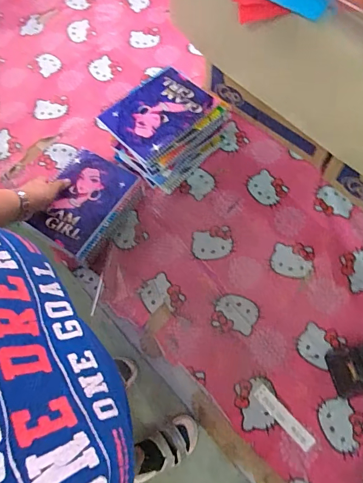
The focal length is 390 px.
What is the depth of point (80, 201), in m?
0.74
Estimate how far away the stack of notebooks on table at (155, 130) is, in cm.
81.6
